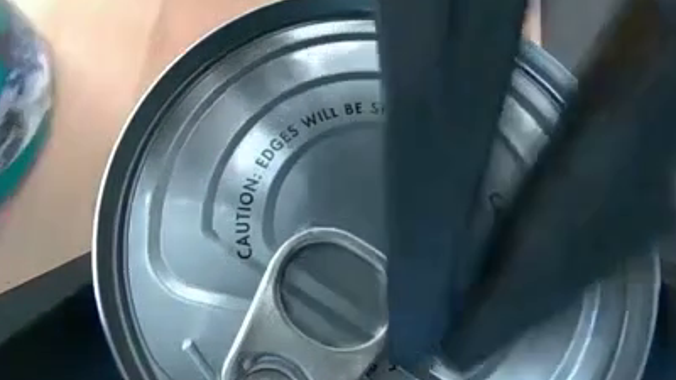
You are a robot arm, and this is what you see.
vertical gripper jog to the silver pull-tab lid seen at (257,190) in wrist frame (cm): up by 2.2
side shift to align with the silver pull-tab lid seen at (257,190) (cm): left by 1.9
